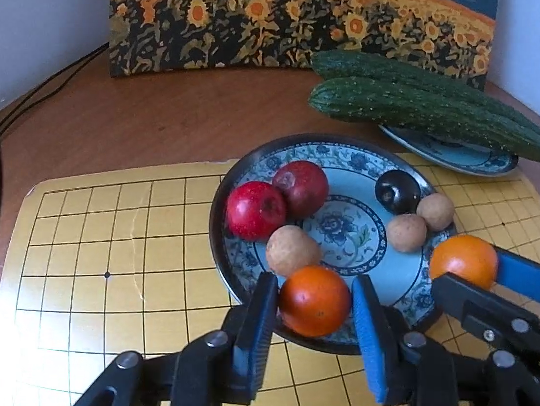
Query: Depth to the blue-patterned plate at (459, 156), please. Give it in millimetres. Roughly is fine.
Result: about 243 mm
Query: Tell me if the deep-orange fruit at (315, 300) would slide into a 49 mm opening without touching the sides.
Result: yep
